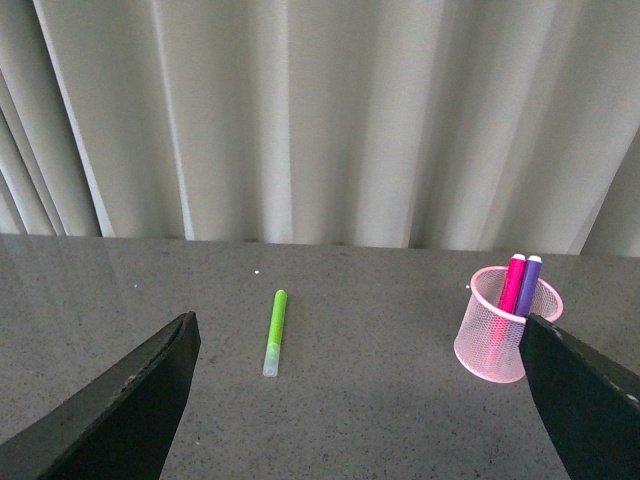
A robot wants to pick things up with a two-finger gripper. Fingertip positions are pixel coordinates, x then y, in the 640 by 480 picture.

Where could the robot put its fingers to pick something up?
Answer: [[262, 328], [291, 329]]

